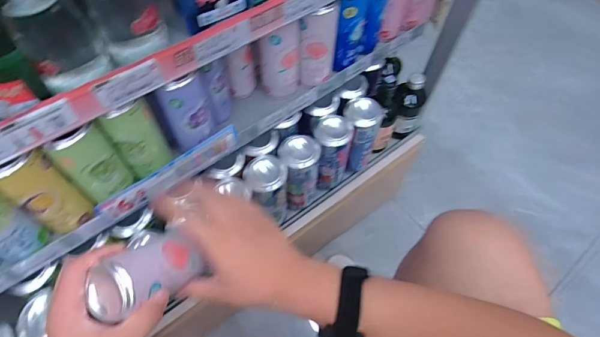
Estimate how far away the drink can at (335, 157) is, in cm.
66.4
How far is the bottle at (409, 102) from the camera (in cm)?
73.3
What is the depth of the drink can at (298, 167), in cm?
63.6
